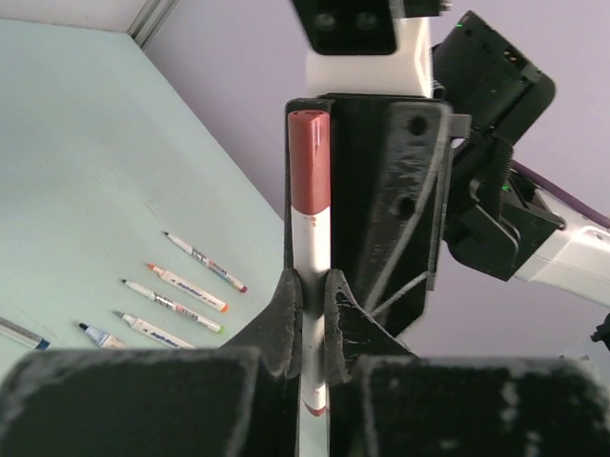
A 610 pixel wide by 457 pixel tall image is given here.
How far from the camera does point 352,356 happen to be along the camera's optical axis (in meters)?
0.075

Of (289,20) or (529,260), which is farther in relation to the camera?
(289,20)

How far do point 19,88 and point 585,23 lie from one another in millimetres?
747

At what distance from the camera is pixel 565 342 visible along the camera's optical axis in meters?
0.711

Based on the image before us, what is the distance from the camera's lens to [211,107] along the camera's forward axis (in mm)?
782

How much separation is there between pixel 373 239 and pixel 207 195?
0.512 metres

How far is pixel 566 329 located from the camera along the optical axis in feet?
2.309

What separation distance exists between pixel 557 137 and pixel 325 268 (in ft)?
2.057

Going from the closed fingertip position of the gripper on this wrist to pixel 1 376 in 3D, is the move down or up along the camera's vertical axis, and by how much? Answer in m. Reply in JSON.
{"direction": "down", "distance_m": 0.098}

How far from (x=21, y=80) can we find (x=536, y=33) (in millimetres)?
693

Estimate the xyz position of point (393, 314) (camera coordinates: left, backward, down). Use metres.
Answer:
(-0.042, -0.191, 0.041)

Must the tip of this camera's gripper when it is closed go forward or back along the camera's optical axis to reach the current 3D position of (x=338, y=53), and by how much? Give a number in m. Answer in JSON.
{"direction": "forward", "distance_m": 0.035}

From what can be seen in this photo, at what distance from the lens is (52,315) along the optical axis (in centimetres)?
38.0

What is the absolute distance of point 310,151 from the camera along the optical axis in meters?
0.119

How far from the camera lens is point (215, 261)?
1.882 feet

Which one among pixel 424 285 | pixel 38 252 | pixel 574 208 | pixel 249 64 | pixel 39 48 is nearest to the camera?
pixel 424 285

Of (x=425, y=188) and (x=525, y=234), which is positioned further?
(x=525, y=234)

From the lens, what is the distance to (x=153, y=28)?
76.0cm

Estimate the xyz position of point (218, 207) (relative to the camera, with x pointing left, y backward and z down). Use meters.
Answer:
(0.134, -0.647, -0.034)

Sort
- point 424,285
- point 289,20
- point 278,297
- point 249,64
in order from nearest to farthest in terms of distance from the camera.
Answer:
1. point 278,297
2. point 424,285
3. point 289,20
4. point 249,64

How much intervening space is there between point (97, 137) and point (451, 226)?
47.7cm

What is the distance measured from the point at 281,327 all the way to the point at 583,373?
0.064 m

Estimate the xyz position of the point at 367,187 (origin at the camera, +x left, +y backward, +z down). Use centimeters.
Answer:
(-2.6, -17.2, -1.8)

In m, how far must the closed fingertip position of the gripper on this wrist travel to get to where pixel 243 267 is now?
0.471

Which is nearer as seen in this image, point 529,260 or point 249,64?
point 529,260

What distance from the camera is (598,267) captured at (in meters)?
0.280

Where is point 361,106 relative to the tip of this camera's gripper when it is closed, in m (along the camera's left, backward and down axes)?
(-0.020, -0.023, -0.070)
